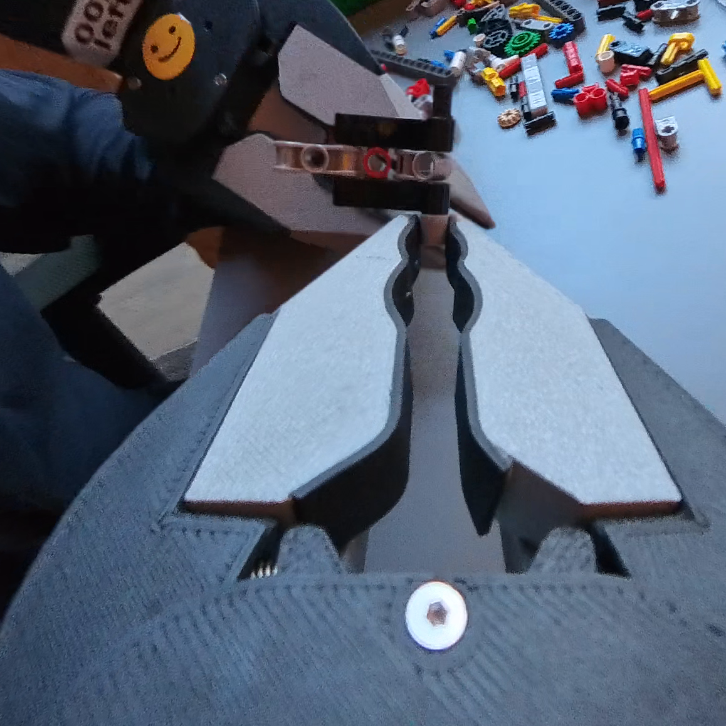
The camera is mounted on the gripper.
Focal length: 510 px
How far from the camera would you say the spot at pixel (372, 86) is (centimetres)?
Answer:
16 cm
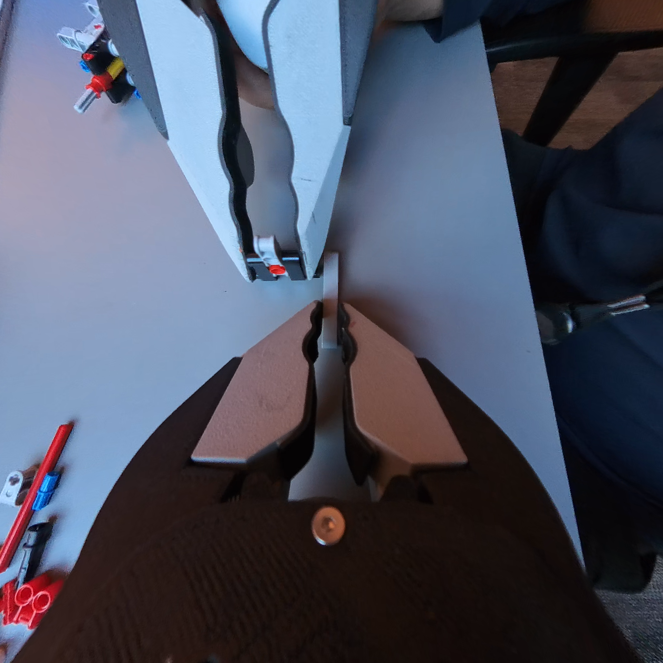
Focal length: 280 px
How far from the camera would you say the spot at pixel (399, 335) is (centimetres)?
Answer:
15 cm
